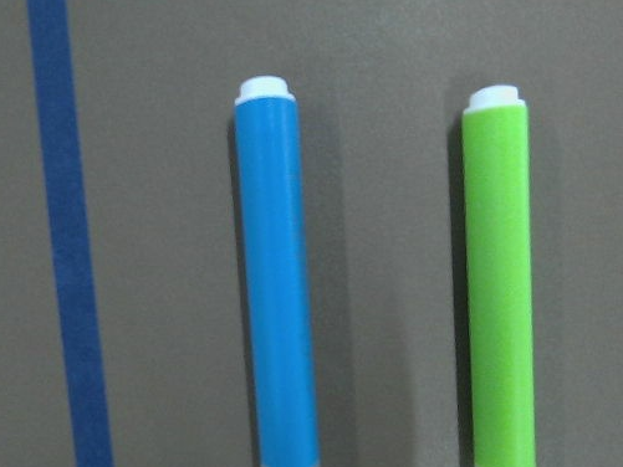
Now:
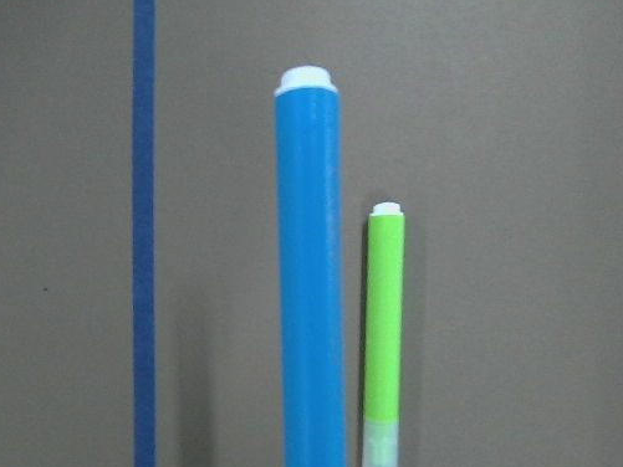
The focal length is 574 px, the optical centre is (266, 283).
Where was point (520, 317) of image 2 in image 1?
out of view
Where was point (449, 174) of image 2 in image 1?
[597, 35]
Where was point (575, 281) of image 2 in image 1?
out of view
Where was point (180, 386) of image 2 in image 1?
[153, 434]
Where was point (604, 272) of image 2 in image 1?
out of view
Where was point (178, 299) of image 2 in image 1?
[138, 284]
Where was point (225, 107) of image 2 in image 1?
out of view
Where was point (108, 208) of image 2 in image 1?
[0, 128]
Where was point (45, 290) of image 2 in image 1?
out of view
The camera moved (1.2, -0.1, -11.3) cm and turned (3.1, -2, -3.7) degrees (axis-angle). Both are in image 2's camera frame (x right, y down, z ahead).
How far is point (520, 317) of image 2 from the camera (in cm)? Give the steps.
Match in image 1: out of view, so can't triangulate
Depth ~ 26.4 cm
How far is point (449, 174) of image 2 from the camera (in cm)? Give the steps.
Match in image 1: (597, 35)
Lens distortion: small
Corrected for the turn = (597, 35) rotated by (-3.1, 2, 3.7) degrees = (631, 89)
Disparity in x = 631 - 449 = 182 px
Pixels from centre = 631 - 266 = 365 px
Depth = (focal length * move right - pixels from centre * move ahead) / disparity = (574 * 1.2 - 365 * (-11.3)) / 182 = (688.8 - (-4124.5)) / 182 = 4813.3 / 182 = 26.4 cm
